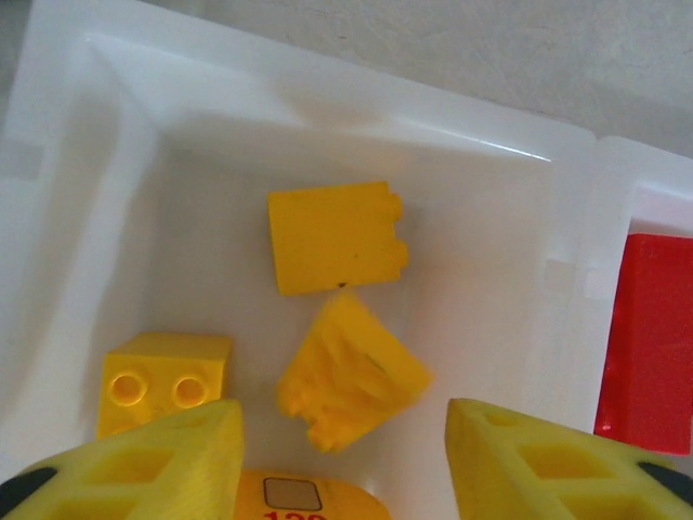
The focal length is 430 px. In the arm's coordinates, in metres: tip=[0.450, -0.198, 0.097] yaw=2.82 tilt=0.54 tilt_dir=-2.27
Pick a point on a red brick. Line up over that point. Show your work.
Red brick: at (650, 341)
Going straight down, the gripper lands at: (302, 362)
Error right in the image ≈ 0.095 m
Error up in the image ≈ 0.013 m
Image right, in the arm's axes = (cos(yaw), sin(yaw)) = (cos(2.82), sin(2.82)) = (-0.949, 0.316)
Image up, in the arm's axes = (-sin(yaw), cos(yaw)) = (-0.316, -0.949)
Move = error right · image right + error up · image up = 0.095 · (-0.949, 0.316) + 0.013 · (-0.316, -0.949) = (-0.094, 0.018) m
New position = tip + move = (0.450, -0.198) + (-0.094, 0.018) = (0.356, -0.180) m
Distance to move = √((-0.094)² + 0.018²) = 0.096 m
Already lined up (within 0.02 m)? 0.096 ≥ 0.02, so no
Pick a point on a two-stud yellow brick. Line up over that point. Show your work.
Two-stud yellow brick: at (162, 379)
Going straight down, the gripper lands at: (302, 362)
Error right in the image ≈ -0.043 m
Error up in the image ≈ 0.005 m (measured in the arm's xy plane; from this camera angle, the point appears below the landing spot)
Image right, in the arm's axes = (cos(yaw), sin(yaw)) = (cos(2.82), sin(2.82)) = (-0.949, 0.316)
Image up, in the arm's axes = (-sin(yaw), cos(yaw)) = (-0.316, -0.949)
Move = error right · image right + error up · image up = -0.043 · (-0.949, 0.316) + 0.005 · (-0.316, -0.949) = (0.039, -0.018) m
New position = tip + move = (0.450, -0.198) + (0.039, -0.018) = (0.489, -0.216) m
Distance to move = √(0.039² + (-0.018)²) = 0.043 m
Already lined up (within 0.02 m)? 0.043 ≥ 0.02, so no
